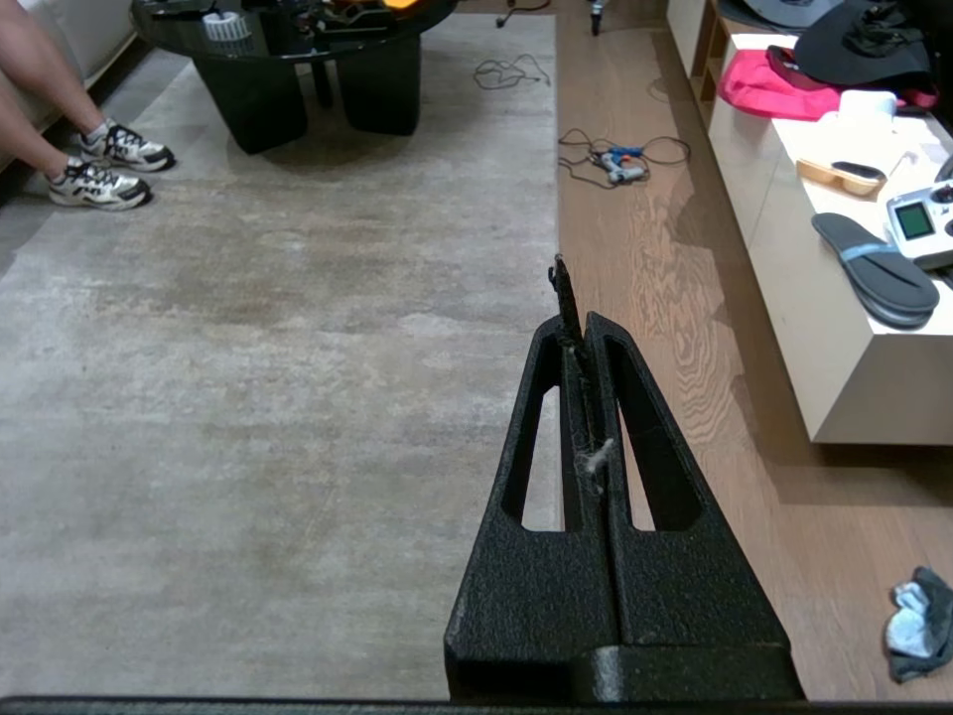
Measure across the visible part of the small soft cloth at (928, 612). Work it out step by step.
Actual span ≈ 18.2 cm
Opposite edges: (918, 676), (935, 573)
Span in the image = √((935 - 918)² + (676 - 573)²) = 104 px
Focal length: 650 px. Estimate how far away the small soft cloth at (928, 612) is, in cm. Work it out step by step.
Distance from the camera = focal length × actual span / span in the image = 650 × 18.2 / 104 = 113.8 cm
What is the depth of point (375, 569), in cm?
115.0
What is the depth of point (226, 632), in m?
1.078
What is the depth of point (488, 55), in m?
2.564
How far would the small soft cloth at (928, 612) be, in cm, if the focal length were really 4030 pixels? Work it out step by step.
Distance from the camera = focal length × actual span / span in the image = 4030 × 18.2 / 104 = 705.2 cm
